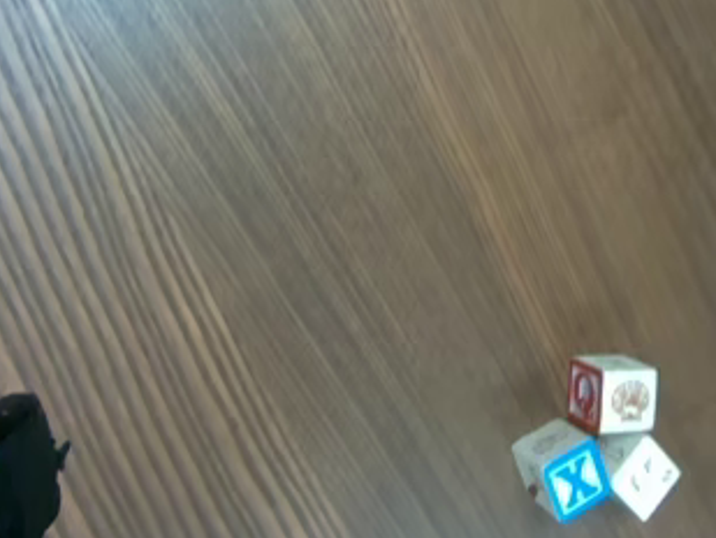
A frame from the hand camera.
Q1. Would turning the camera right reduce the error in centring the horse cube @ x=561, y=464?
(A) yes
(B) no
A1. A

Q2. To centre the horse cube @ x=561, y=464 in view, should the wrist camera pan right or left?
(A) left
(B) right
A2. B

